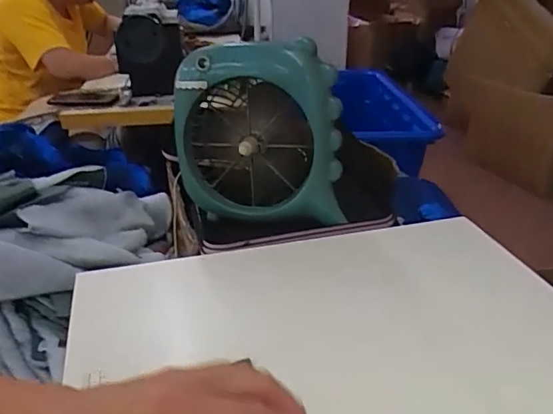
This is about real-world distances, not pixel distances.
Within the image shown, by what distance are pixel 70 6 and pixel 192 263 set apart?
51.44 inches

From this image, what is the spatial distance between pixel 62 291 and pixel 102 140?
79.2 centimetres

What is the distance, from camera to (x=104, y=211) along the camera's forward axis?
88.1 cm

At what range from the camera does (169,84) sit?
4.046 feet

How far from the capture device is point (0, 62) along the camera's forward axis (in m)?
1.597

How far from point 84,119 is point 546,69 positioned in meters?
2.117

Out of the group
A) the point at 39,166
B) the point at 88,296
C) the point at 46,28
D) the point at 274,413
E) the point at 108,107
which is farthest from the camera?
the point at 46,28

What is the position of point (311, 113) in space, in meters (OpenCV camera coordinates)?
(0.047, -0.125, 0.675)

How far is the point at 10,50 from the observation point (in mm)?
1554

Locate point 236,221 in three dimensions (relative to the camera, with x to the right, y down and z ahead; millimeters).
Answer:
(-60, 21, 750)

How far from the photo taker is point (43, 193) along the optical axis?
0.849 m

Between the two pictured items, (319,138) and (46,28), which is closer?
(319,138)

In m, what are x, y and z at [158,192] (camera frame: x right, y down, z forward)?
(-0.238, -0.029, 1.025)

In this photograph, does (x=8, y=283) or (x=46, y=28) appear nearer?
(x=8, y=283)

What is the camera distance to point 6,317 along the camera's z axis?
26.70 inches

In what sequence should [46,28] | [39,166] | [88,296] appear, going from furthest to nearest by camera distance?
[46,28] → [39,166] → [88,296]

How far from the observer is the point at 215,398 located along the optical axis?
0.290 metres

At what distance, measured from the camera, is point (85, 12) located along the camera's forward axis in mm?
1855

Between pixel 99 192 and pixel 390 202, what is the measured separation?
0.552m

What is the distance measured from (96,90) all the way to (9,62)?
1.199ft

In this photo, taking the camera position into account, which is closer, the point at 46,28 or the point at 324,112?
the point at 324,112

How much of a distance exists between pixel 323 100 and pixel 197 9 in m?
1.595

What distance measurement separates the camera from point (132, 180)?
1.120m
